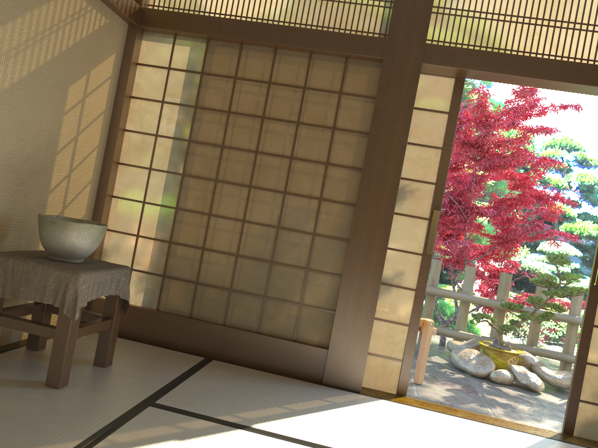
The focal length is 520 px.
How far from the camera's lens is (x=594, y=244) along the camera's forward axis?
355 inches

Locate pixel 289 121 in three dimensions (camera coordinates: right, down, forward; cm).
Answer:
(-6, -72, 364)

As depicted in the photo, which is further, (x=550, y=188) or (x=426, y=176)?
(x=550, y=188)

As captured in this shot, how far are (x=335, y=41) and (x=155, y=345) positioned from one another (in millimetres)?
2451

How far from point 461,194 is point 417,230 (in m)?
3.30

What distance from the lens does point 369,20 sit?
141 inches

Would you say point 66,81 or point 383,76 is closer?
point 66,81

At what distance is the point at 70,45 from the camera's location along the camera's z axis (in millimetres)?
3167

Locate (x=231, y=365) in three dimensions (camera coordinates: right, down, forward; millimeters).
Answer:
(-455, 955, 3493)

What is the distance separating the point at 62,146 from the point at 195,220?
99cm

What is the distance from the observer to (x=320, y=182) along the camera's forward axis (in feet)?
11.8

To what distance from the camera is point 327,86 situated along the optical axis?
362cm

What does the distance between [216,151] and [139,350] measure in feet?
4.82

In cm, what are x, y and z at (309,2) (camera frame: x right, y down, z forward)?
(8, -157, 365)

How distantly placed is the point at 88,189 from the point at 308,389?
204 cm

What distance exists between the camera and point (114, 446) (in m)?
2.09

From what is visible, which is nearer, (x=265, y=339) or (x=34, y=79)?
(x=34, y=79)

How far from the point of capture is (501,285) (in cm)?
597

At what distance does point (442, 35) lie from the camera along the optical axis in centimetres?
351

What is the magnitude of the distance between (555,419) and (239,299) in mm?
2639

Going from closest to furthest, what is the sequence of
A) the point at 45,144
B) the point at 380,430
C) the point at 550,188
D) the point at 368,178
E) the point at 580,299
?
1. the point at 380,430
2. the point at 45,144
3. the point at 368,178
4. the point at 580,299
5. the point at 550,188

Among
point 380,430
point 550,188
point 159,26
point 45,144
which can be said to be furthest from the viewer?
point 550,188

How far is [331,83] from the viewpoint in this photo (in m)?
3.61
